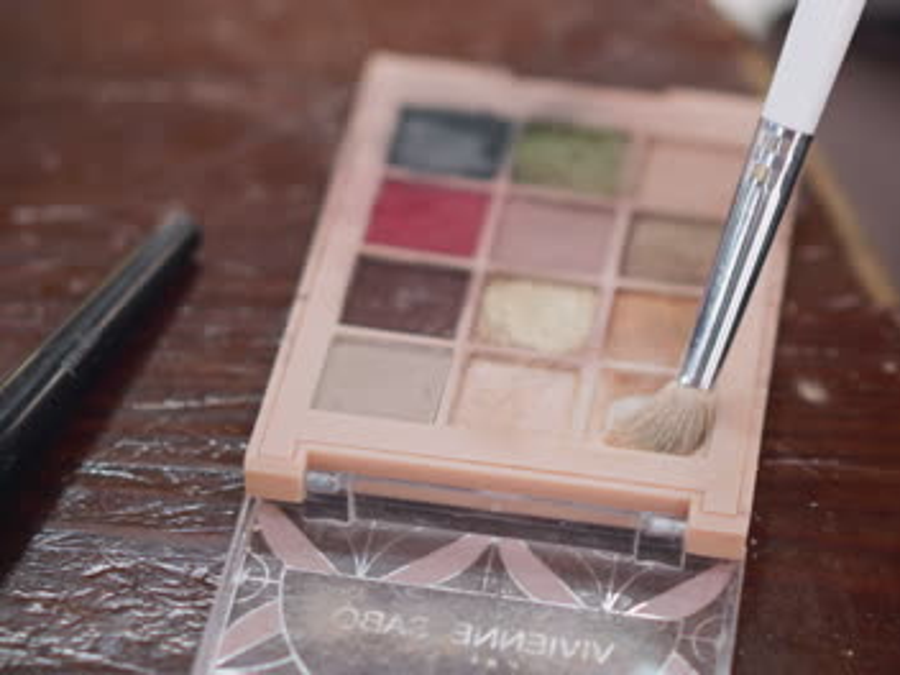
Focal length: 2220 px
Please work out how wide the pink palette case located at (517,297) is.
78 mm
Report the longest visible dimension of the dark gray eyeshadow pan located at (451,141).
18 mm
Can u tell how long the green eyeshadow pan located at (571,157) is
17 mm
